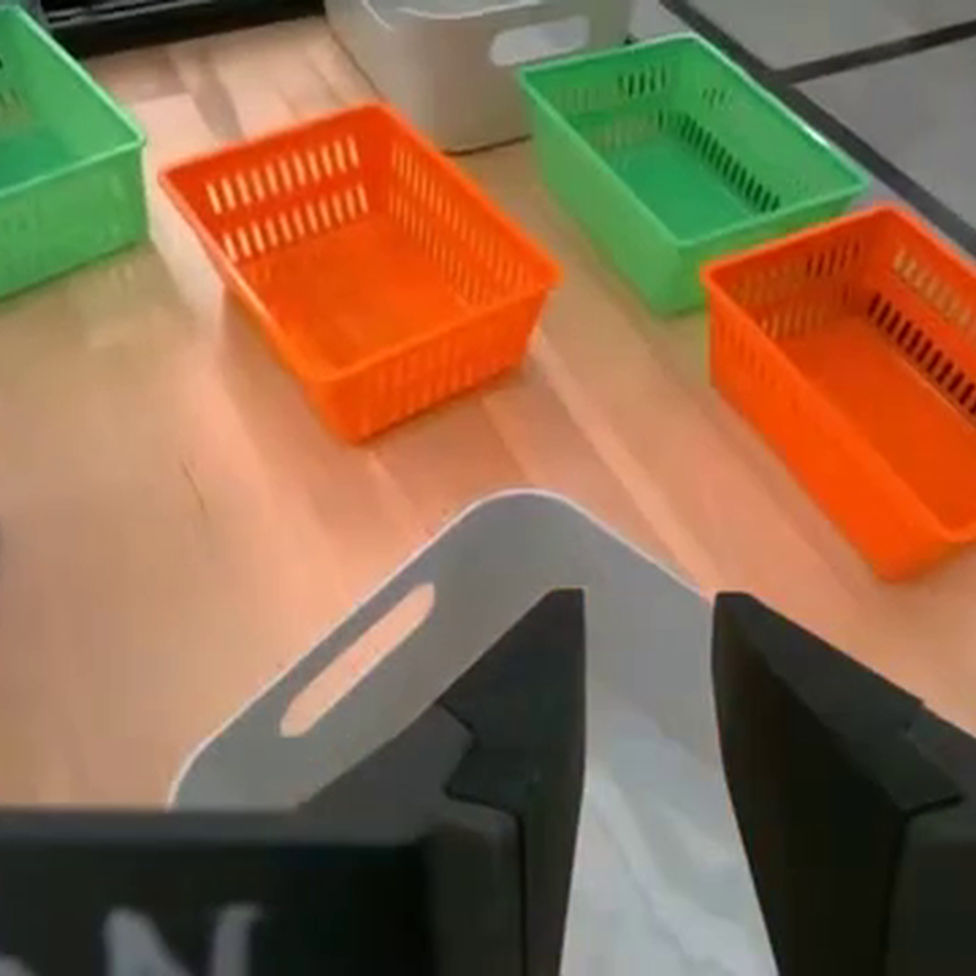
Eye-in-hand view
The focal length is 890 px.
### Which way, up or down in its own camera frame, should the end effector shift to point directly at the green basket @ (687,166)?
up

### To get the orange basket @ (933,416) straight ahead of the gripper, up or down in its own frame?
Down

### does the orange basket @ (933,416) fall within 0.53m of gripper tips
Yes

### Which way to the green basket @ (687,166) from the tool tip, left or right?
right

